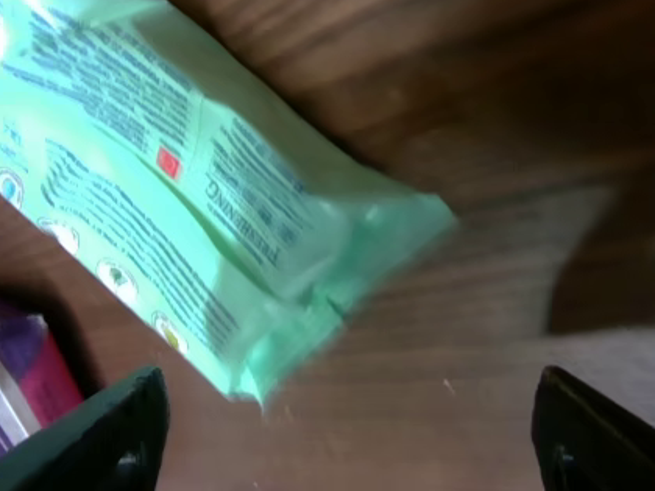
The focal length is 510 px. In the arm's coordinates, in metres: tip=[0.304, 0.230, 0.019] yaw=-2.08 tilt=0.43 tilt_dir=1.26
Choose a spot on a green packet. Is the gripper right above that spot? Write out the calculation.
Green packet: pixel (83, 95)
Where the gripper would land: (398, 303)
Gap right in the image ≈ -0.063 m
Gap up in the image ≈ 0.046 m
Image right, in the arm's axes = (cos(yaw), sin(yaw)) = (cos(-2.08), sin(-2.08)) = (-0.487, -0.873)
Image up, in the arm's axes = (-sin(yaw), cos(yaw)) = (0.873, -0.487)
Move = gap right × image right + gap up × image up = -0.063 × (-0.487, -0.873) + 0.046 × (0.873, -0.487) = (0.071, 0.033) m
Target = tip + move = (0.304, 0.230) + (0.071, 0.033) = (0.375, 0.263) m
Length of the move = √(0.071² + 0.033²) = 0.078 m
Lined up (within 0.02 m)? 0.078 ≥ 0.02, so no
